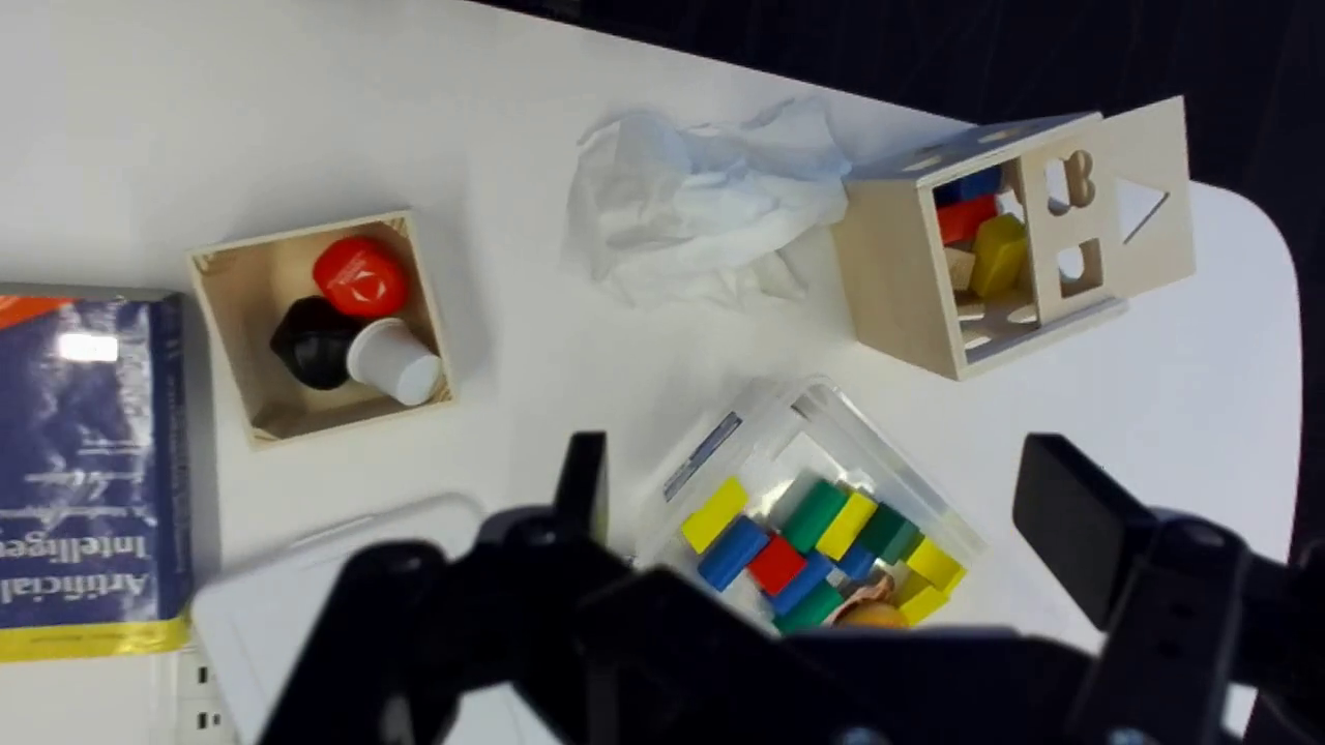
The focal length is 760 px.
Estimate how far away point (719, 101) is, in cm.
56.9
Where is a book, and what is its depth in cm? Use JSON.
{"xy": [83, 413], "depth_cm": 46.7}
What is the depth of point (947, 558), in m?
0.662
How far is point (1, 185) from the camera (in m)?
0.473
